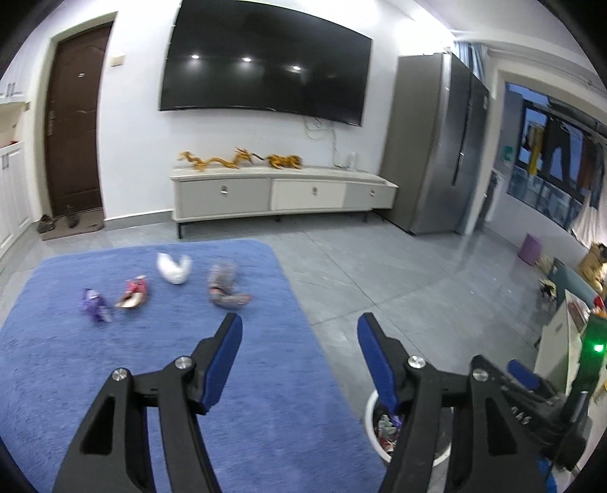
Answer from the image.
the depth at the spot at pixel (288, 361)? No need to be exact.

The range from the camera to the spot at pixel (288, 361) is 10 inches.

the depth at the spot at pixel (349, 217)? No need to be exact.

The range from the camera to the spot at pixel (349, 217) is 83 inches.

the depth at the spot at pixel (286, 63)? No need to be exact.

The range from the camera to the spot at pixel (286, 63) is 48 inches.

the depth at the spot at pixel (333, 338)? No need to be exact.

The range from the camera to the spot at pixel (333, 338) is 35 inches.

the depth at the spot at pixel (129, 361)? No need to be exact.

The range from the camera to the spot at pixel (129, 361) is 8 inches.

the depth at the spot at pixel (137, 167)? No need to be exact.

The range from the camera to the spot at pixel (137, 167) is 48 inches.

